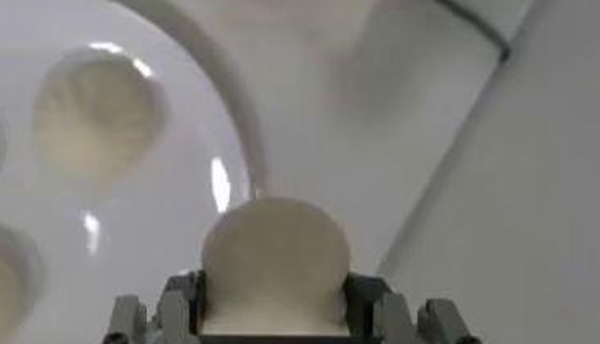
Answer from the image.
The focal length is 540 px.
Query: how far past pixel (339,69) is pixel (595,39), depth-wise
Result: 4.9 inches
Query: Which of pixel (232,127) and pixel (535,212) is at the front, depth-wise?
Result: pixel (232,127)
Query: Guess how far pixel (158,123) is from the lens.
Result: 16.0 inches
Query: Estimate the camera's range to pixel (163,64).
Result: 15.5 inches
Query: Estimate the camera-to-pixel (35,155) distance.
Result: 14.9 inches
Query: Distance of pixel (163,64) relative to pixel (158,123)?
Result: 1.8 inches
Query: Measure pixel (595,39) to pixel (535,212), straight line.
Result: 7.9 inches
